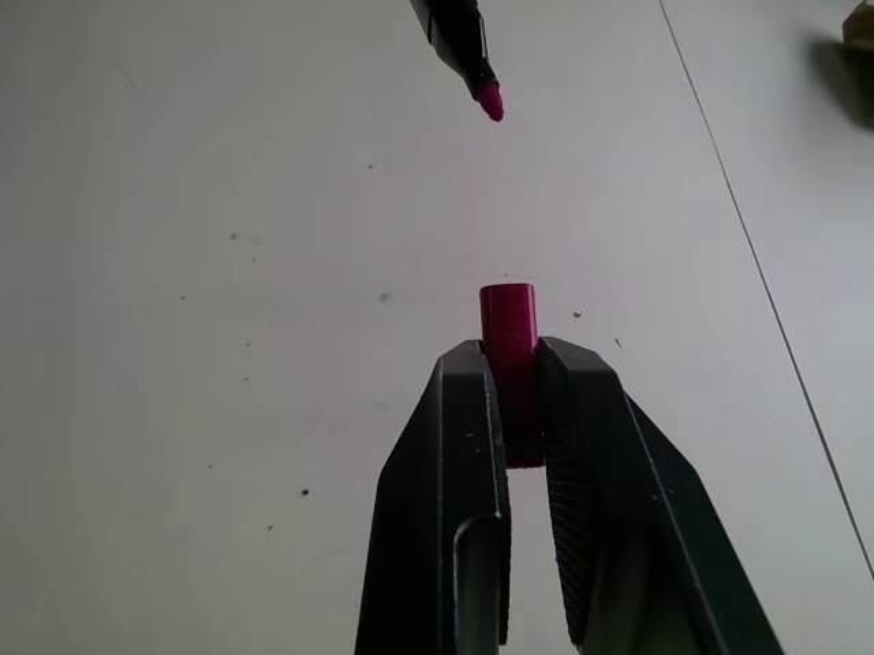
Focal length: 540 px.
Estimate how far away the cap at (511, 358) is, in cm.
9.5
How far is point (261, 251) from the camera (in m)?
0.191
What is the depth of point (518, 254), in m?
0.229
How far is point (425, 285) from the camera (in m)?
0.208
